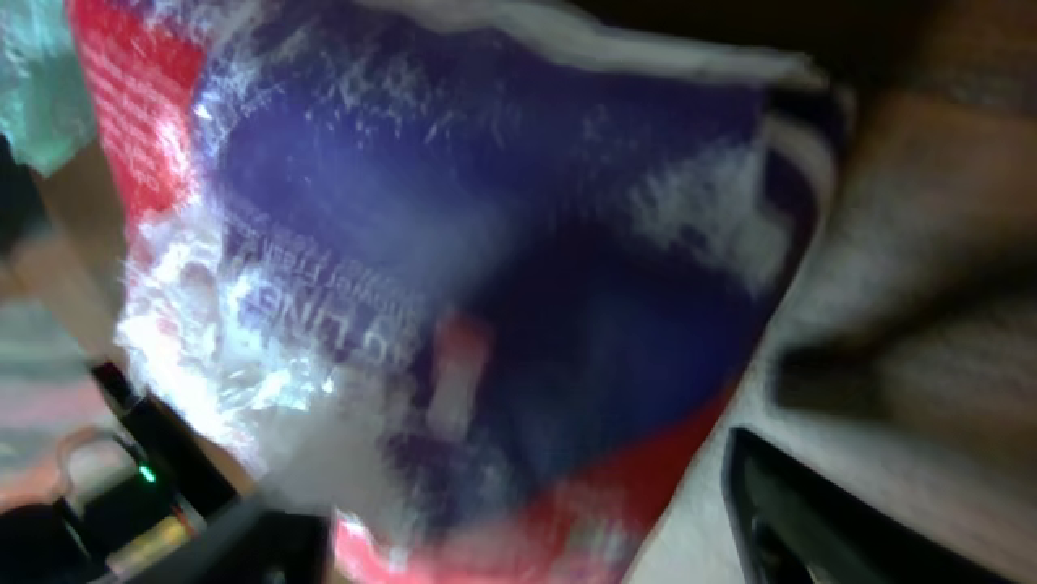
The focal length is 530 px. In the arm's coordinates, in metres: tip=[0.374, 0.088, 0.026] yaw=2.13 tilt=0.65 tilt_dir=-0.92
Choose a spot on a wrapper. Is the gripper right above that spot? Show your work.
Wrapper: pixel (477, 200)
Where the gripper would land: (612, 381)
Gap right in the image: about 0.000 m
Gap up in the image: about 0.055 m
Image right, in the arm's axes = (cos(yaw), sin(yaw)) = (cos(2.13), sin(2.13)) = (-0.531, 0.848)
Image up, in the arm's axes = (-sin(yaw), cos(yaw)) = (-0.848, -0.531)
Move = gap right * image right + gap up * image up = 0.000 * (-0.531, 0.848) + 0.055 * (-0.848, -0.531) = (-0.047, -0.029) m
New position = tip + move = (0.374, 0.088) + (-0.047, -0.029) = (0.327, 0.059) m
Length of the move = sqrt((-0.047)^2 + (-0.029)^2) = 0.055 m
Lined up (within 0.02 m)? 0.055 >= 0.02, so no
